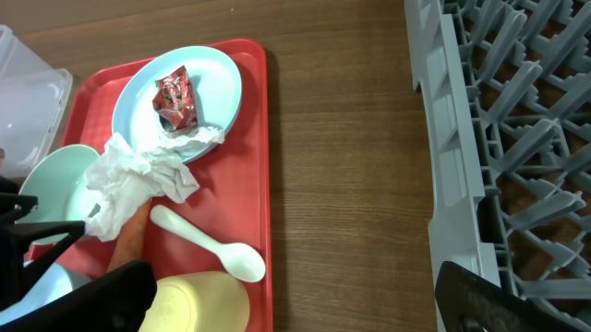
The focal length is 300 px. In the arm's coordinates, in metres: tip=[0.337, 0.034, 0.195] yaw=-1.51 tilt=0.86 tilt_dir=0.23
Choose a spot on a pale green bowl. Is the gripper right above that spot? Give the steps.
Pale green bowl: pixel (56, 180)
Where the gripper would land: (335, 289)
Offset right in the image: about -0.337 m
Offset up in the image: about 0.126 m
Image right, in the arm's axes = (cos(yaw), sin(yaw)) = (cos(-1.51), sin(-1.51)) = (0.061, -0.998)
Image up, in the arm's axes = (-sin(yaw), cos(yaw)) = (0.998, 0.061)
Move = offset right * image right + offset up * image up = -0.337 * (0.061, -0.998) + 0.126 * (0.998, 0.061) = (0.105, 0.344) m
Goal = tip + move = (0.337, 0.034) + (0.105, 0.344) = (0.442, 0.378) m
Distance to move = sqrt(0.105^2 + 0.344^2) = 0.360 m
Lined up (within 0.02 m)? 0.360 >= 0.02, so no
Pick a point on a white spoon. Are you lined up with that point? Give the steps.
White spoon: pixel (243, 262)
Where the gripper would land: (335, 289)
Offset right in the image: about -0.089 m
Offset up in the image: about 0.025 m
Image right, in the arm's axes = (cos(yaw), sin(yaw)) = (cos(-1.51), sin(-1.51)) = (0.061, -0.998)
Image up, in the arm's axes = (-sin(yaw), cos(yaw)) = (0.998, 0.061)
Move = offset right * image right + offset up * image up = -0.089 * (0.061, -0.998) + 0.025 * (0.998, 0.061) = (0.020, 0.090) m
Goal = tip + move = (0.337, 0.034) + (0.020, 0.090) = (0.357, 0.124) m
Distance to move = sqrt(0.020^2 + 0.090^2) = 0.092 m
Lined up (within 0.02 m)? 0.092 >= 0.02, so no
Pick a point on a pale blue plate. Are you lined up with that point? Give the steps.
Pale blue plate: pixel (212, 69)
Where the gripper would land: (335, 289)
Offset right in the image: about -0.150 m
Offset up in the image: about 0.277 m
Image right, in the arm's axes = (cos(yaw), sin(yaw)) = (cos(-1.51), sin(-1.51)) = (0.061, -0.998)
Image up, in the arm's axes = (-sin(yaw), cos(yaw)) = (0.998, 0.061)
Move = offset right * image right + offset up * image up = -0.150 * (0.061, -0.998) + 0.277 * (0.998, 0.061) = (0.267, 0.167) m
Goal = tip + move = (0.337, 0.034) + (0.267, 0.167) = (0.604, 0.201) m
Distance to move = sqrt(0.267^2 + 0.167^2) = 0.315 m
Lined up (within 0.02 m)? 0.315 >= 0.02, so no
